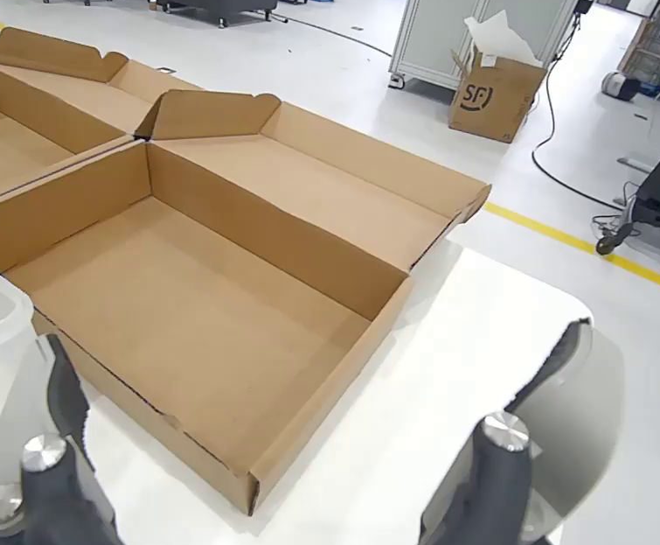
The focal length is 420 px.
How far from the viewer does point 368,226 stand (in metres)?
0.420

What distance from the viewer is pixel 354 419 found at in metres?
0.320

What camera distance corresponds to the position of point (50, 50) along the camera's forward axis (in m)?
0.605

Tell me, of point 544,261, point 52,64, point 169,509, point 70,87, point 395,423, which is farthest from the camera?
point 544,261

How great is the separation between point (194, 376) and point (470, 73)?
2.317 meters

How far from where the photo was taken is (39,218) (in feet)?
1.216

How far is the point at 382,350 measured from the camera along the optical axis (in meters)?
0.376

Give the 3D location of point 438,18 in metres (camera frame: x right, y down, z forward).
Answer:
(0.593, -1.411, 2.415)

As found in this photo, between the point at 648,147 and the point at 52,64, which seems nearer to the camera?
the point at 52,64

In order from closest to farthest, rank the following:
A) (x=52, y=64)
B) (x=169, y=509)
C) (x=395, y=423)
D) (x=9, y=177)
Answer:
(x=169, y=509) < (x=395, y=423) < (x=9, y=177) < (x=52, y=64)

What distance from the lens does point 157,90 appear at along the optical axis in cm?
68.6

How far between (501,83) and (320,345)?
2267 millimetres

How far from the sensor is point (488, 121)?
2.339 meters

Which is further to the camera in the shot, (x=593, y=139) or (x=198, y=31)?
(x=198, y=31)

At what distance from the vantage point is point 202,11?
358.1cm

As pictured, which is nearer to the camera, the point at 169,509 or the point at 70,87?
the point at 169,509

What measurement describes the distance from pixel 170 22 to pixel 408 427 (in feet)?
12.644

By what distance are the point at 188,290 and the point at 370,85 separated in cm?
270.5

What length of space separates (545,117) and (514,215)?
4.648 feet

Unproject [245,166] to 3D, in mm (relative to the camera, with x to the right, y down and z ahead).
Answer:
(-96, -118, 465)

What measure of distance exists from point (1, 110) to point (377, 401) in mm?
649

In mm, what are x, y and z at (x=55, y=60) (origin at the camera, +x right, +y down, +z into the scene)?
(-423, -328, 616)

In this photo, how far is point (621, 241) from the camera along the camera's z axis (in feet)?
5.385
